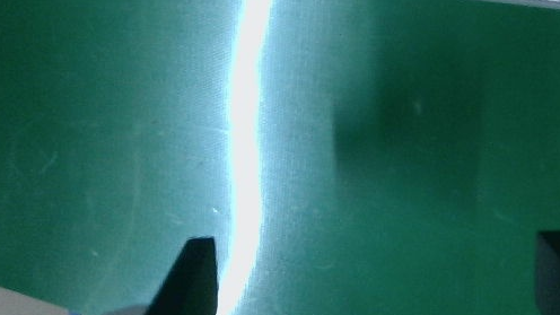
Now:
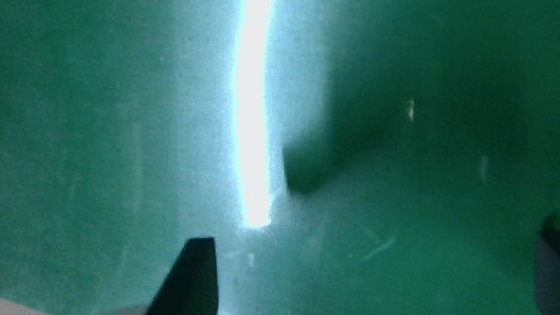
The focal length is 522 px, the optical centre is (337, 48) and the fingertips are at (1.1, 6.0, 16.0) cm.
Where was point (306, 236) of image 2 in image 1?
[303, 231]
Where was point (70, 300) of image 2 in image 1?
[76, 295]
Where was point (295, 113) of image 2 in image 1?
[291, 120]
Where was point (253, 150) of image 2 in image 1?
[250, 153]
